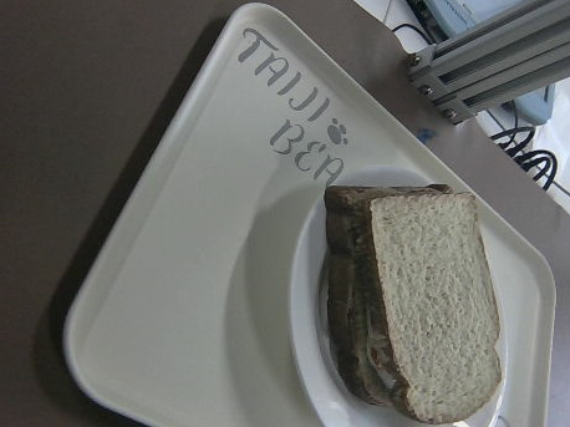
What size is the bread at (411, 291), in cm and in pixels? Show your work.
Physical size ≈ 13.5 cm
Endpoints: (407, 187), (417, 421)
Size in pixels = √((417 - 407)² + (421 - 187)²) = 234 px
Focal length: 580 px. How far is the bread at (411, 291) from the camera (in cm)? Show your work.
Distance from the camera = focal length × physical size / size in pixels = 580 × 13.5 / 234 = 33.5 cm
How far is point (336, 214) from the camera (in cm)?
34.1
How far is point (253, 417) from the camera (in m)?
0.32
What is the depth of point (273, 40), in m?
0.39
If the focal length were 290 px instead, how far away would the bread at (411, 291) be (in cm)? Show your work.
Distance from the camera = focal length × physical size / size in pixels = 290 × 13.5 / 234 = 16.7 cm
